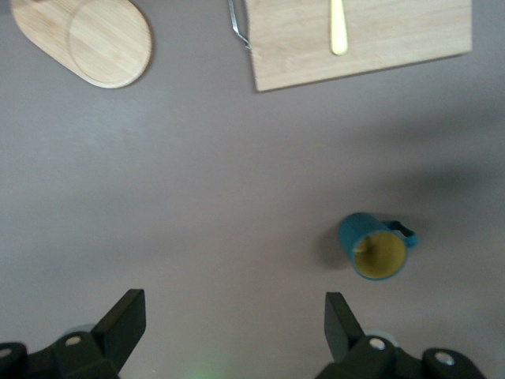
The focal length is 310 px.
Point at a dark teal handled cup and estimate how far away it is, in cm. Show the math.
Pixel: (375, 249)
Endpoints: (340, 224), (404, 263)
Span in pixels = √((404 − 340)² + (263 − 224)²) = 75 px
Actual span ≈ 11.5 cm
Depth = focal length × actual span / span in pixels = 310 × 11.5 / 75 = 47.5 cm
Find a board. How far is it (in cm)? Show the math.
Pixel: (391, 33)
Endpoints: (251, 45), (471, 45)
Span in pixels = 471 − 251 = 220 px
Actual span ≈ 33.3 cm
Depth = focal length × actual span / span in pixels = 310 × 33.3 / 220 = 46.9 cm
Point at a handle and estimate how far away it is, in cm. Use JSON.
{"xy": [409, 244], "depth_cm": 45.9}
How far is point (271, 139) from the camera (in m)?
0.508
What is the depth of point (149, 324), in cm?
59.0
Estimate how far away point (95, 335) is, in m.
0.114
